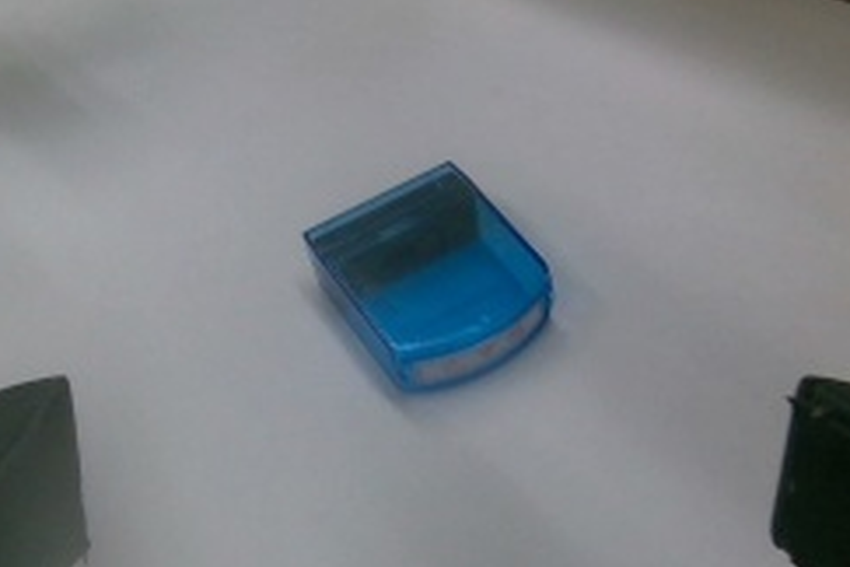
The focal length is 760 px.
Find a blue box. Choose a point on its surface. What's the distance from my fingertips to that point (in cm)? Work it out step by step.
Where the fingertips would meet: at (419, 400), depth ≈ 11.2 cm
Blue box: at (425, 274), depth ≈ 20.3 cm
Ahead = object depth − fingertip depth = 20.3 − 11.2 = 9.1 cm
Right of the fingertips ≈ 0.9 cm
Down from the fingertips ≈ -2.8 cm
Distance = √(ahead² + right² + down²) = √(9.1² + 0.9² + (-2.8)²) = 9.6 cm
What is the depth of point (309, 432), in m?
0.201
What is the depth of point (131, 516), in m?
0.197
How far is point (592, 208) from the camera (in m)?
0.229
